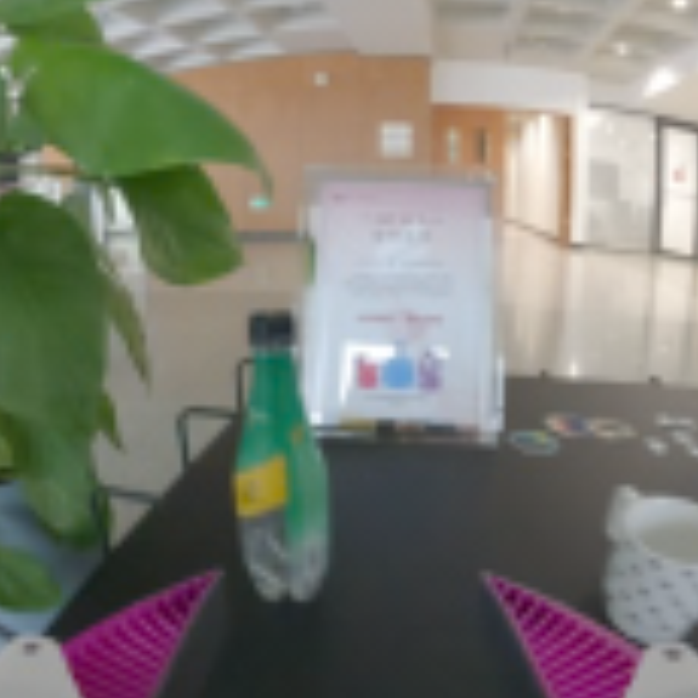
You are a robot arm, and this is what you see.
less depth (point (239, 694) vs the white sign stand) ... Point (239, 694)
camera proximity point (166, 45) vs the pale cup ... The pale cup
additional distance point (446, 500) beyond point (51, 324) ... 0.070 m
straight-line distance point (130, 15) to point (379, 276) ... 5.969 m
